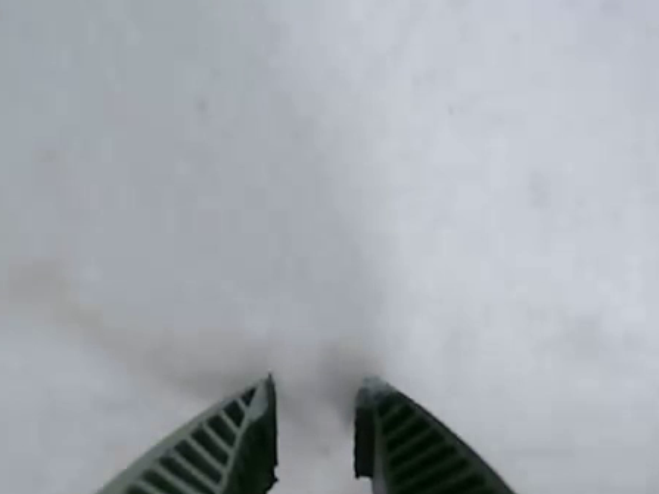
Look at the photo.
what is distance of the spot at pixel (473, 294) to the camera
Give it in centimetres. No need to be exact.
The depth is 12cm.
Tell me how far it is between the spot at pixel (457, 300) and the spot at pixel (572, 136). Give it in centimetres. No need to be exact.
Straight line: 3cm.
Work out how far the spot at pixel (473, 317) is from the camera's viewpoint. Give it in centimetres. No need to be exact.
The spot at pixel (473, 317) sits about 12cm away.
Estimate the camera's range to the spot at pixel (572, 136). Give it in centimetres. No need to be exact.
About 12cm.
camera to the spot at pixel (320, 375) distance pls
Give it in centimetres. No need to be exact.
Roughly 13cm from the viewpoint.
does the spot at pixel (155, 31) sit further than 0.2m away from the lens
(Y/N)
N
